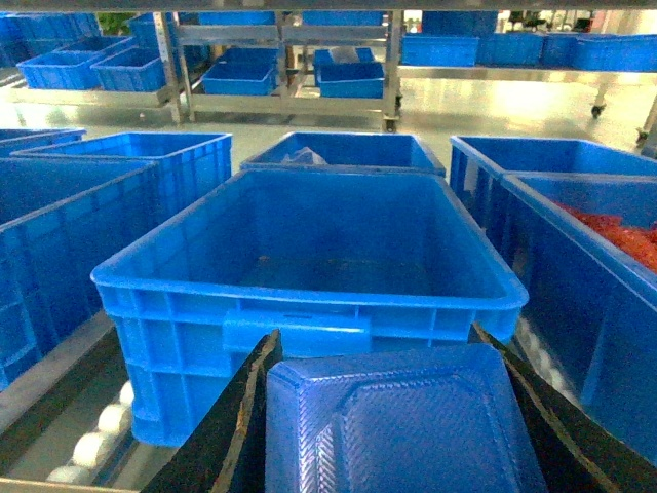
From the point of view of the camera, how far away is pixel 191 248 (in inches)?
17.77

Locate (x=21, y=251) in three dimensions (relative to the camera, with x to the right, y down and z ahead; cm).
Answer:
(-31.8, -0.6, 41.6)

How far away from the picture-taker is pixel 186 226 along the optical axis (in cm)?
43.7

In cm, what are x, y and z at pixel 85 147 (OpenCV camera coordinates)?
(-59.1, -25.8, 97.0)

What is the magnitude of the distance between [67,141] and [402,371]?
4.224ft

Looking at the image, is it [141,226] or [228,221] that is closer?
[228,221]

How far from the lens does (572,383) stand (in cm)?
43.3

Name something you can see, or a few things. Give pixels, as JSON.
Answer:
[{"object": "empty blue bin", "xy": [308, 262]}]

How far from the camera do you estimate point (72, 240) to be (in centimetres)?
49.2

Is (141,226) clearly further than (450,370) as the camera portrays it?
Yes

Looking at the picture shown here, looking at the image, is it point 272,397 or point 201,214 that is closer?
point 272,397

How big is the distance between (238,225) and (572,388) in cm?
46.9

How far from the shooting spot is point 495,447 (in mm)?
69

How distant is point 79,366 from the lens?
0.431 m

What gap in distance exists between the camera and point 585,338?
405 mm

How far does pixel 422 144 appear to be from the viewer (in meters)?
0.943

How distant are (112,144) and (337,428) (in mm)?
1197

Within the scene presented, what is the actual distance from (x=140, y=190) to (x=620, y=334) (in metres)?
0.659
